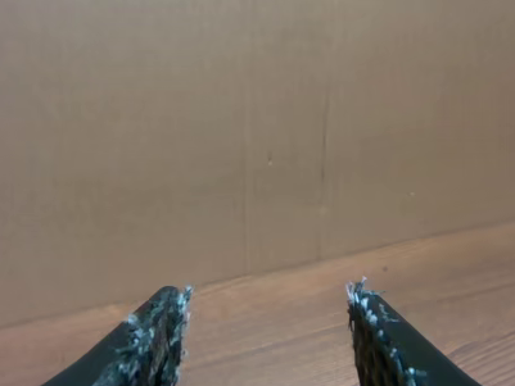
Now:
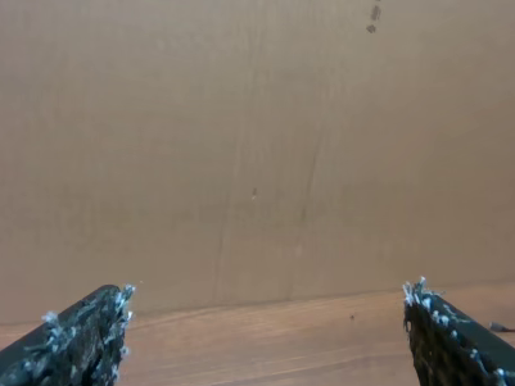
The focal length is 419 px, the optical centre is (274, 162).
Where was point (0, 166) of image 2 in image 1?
[16, 165]
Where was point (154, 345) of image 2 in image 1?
[193, 319]
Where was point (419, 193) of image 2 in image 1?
[438, 136]
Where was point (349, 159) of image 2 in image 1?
[362, 111]
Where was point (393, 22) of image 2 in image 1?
out of view
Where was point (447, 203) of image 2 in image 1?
[469, 142]
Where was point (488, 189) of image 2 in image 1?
[510, 122]
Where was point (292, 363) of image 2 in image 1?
[329, 320]
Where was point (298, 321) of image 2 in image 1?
[331, 279]
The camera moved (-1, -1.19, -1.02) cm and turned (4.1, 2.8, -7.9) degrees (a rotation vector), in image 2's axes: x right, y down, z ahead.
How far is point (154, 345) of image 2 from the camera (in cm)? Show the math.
Same point in image 1: (193, 319)
Lens distortion: small
Without the rotation = (193, 319) rotated by (-4.1, -2.8, 7.9) degrees = (145, 341)
Parallax in x = 145 - 154 = -9 px, too small to triangulate
Estimated depth: about 65.9 cm
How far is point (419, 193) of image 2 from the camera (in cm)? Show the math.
Same point in image 1: (438, 136)
Lens distortion: small
Without the rotation = (438, 136) rotated by (-4.1, -2.8, 7.9) degrees = (415, 187)
Parallax in y = 187 - 193 = -6 px, too small to triangulate
Estimated depth: about 80.3 cm
